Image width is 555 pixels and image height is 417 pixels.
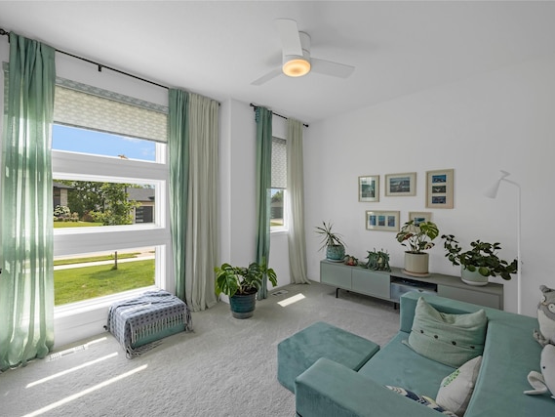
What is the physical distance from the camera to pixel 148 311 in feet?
8.20

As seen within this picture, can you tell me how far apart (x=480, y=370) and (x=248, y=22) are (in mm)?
2643

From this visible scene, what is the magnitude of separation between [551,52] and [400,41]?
62.2 inches

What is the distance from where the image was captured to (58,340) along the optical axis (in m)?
2.41

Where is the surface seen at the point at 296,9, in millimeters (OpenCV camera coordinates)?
(135, -1486, 1954)

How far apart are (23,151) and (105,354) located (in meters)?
1.88

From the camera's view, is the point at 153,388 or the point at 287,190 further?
the point at 287,190

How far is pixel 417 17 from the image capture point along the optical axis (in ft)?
6.77

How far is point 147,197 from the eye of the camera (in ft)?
10.4

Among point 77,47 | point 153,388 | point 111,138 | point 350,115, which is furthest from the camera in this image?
point 350,115

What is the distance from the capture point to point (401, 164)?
3.67 metres

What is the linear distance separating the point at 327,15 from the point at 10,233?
306cm

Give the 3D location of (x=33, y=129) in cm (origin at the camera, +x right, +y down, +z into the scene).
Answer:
(-209, -68, 219)

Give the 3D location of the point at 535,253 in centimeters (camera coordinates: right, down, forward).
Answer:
(264, 46, 274)

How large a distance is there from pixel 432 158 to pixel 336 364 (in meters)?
3.08

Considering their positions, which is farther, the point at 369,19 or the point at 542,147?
the point at 542,147

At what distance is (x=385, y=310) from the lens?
11.1 ft

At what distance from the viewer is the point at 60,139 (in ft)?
8.19

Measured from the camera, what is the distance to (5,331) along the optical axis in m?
2.06

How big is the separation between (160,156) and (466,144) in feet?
12.1

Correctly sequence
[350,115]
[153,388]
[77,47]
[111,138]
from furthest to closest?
[350,115]
[111,138]
[77,47]
[153,388]

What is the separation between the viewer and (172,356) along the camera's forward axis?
7.52 ft

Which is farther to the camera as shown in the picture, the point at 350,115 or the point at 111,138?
the point at 350,115
